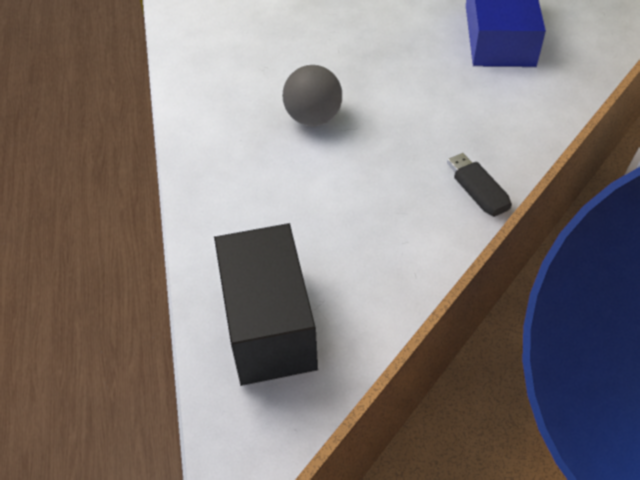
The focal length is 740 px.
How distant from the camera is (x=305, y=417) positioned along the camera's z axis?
1.207 ft

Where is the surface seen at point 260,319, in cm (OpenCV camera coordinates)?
(-2.8, 3.8, 35.4)

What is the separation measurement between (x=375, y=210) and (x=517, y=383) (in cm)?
13.6

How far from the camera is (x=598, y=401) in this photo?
1.047 feet

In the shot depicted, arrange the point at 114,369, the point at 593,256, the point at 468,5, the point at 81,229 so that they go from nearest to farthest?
the point at 593,256
the point at 468,5
the point at 114,369
the point at 81,229

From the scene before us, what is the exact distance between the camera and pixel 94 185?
157.9 cm

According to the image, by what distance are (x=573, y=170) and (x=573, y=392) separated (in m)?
0.133

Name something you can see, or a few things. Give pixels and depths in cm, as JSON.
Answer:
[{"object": "box", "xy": [266, 304], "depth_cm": 35.9}, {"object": "block", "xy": [505, 32], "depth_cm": 50.9}]

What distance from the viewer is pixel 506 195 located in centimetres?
44.3

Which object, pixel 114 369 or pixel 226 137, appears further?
pixel 114 369

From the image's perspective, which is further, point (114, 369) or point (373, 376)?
point (114, 369)

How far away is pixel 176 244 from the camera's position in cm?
43.8

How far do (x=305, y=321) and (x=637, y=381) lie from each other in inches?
5.94

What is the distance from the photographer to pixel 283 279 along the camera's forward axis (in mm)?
368

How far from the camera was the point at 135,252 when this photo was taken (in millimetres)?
1464

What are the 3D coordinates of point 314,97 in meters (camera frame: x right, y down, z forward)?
(-0.003, -0.090, 0.468)

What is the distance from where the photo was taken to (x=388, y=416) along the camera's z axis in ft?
1.069

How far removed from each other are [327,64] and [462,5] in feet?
0.415
